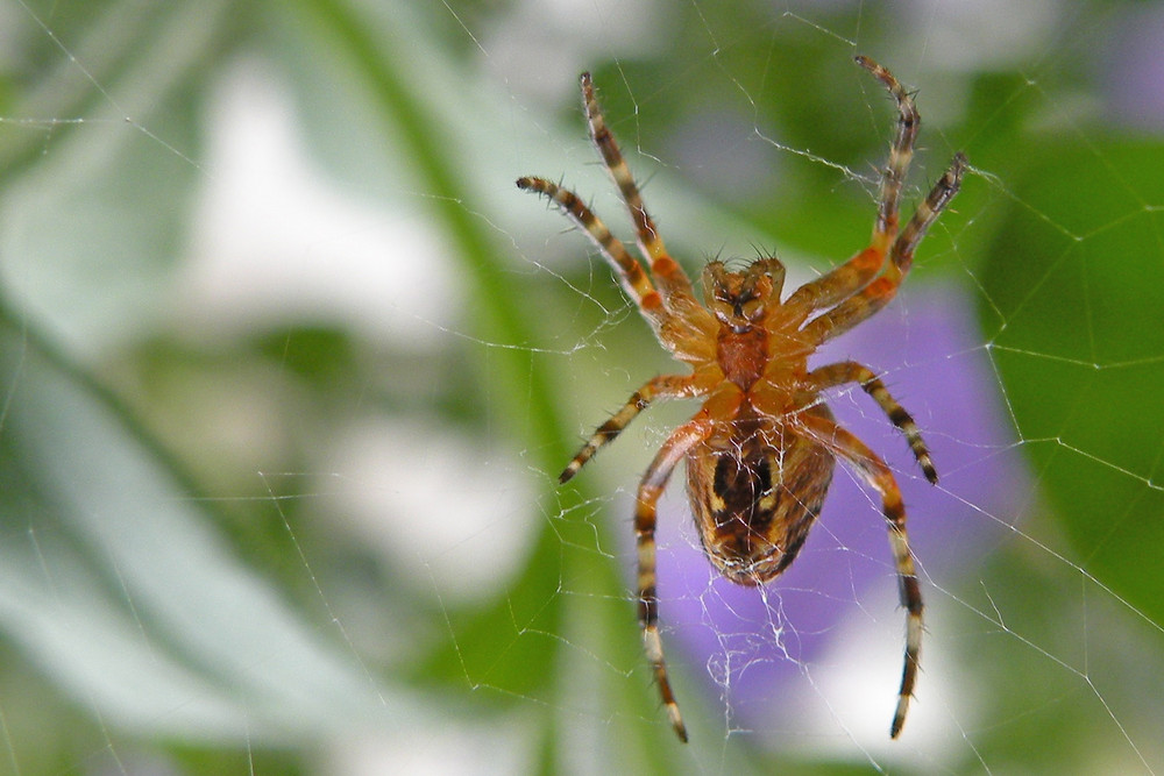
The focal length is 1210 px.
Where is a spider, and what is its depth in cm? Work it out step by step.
Position in the image: (759, 386)
Endpoints: (685, 740), (857, 61)
Size in pixels = √((857 - 685)² + (740 - 61)²) = 700 px
Physical size ≈ 2.9 cm
Distance from the camera = focal length · physical size / size in pixels = 1210 · 2.9 / 700 = 5.0 cm
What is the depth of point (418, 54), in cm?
5.9
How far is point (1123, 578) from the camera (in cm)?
5.0
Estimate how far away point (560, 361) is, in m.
0.060
